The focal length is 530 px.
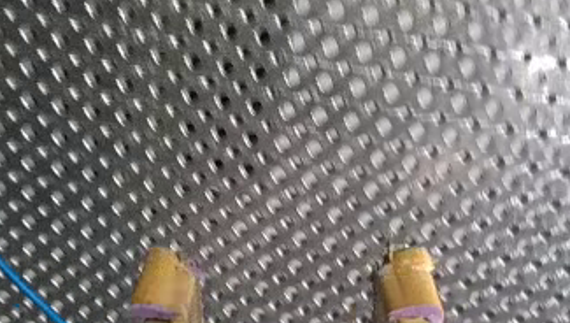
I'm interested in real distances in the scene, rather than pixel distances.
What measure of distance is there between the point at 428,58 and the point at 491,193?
0.300ft

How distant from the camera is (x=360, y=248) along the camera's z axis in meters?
0.338

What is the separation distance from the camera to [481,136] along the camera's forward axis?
1.034 feet

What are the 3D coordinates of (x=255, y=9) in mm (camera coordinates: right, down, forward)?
(-17, -87, 309)

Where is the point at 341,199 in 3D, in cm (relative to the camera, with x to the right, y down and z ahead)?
(3.5, 2.4, 33.1)

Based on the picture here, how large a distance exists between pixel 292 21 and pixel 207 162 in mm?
99

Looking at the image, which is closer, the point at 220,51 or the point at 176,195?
the point at 220,51

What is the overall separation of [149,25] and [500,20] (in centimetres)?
19.9

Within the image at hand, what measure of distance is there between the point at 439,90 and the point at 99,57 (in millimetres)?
203

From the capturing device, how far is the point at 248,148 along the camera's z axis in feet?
1.075

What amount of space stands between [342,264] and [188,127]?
0.132m

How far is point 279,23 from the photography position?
309 mm

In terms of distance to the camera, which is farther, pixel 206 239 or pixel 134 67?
pixel 206 239

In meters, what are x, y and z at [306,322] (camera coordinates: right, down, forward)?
(0.014, 0.109, 0.354)

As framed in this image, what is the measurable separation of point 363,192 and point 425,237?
49mm

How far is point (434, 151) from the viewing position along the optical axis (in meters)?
0.320

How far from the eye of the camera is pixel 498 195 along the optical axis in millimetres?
322

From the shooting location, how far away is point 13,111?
333mm

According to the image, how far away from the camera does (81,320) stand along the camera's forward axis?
365 millimetres

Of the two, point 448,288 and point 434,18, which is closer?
point 434,18

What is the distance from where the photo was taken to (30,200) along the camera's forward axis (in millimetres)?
346
